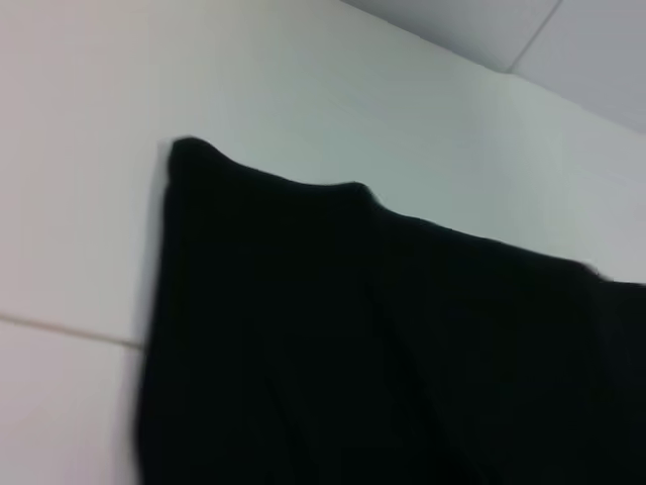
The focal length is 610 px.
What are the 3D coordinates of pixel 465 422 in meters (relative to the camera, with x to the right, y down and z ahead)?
(0.081, 0.096, 0.336)

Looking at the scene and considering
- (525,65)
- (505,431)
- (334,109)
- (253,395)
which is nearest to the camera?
(253,395)

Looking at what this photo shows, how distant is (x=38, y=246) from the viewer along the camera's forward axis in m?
0.294

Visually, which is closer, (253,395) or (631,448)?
(253,395)

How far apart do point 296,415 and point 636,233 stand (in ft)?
1.630

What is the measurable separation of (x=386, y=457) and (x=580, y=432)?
5.76 inches

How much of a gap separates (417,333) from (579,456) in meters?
0.114

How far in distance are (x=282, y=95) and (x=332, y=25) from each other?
0.198 meters

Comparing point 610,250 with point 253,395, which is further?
point 610,250

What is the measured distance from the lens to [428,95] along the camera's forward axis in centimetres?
64.8

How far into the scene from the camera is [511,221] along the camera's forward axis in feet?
1.746

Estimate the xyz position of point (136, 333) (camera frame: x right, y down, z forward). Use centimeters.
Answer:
(-8.3, 4.0, 28.5)

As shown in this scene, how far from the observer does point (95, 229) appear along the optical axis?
317mm

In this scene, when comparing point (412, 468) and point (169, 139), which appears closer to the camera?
point (412, 468)

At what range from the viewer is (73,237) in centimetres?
30.6

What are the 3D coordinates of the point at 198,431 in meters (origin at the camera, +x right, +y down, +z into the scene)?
(-0.049, 0.078, 0.259)

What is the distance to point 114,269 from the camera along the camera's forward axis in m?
0.304

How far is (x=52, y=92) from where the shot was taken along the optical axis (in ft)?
1.241

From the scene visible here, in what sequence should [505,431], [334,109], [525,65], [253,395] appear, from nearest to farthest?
[253,395], [505,431], [334,109], [525,65]

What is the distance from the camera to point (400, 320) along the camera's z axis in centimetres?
37.0

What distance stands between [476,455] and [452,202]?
23.8 centimetres

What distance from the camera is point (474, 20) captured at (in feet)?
2.523

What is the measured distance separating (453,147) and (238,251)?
313 mm
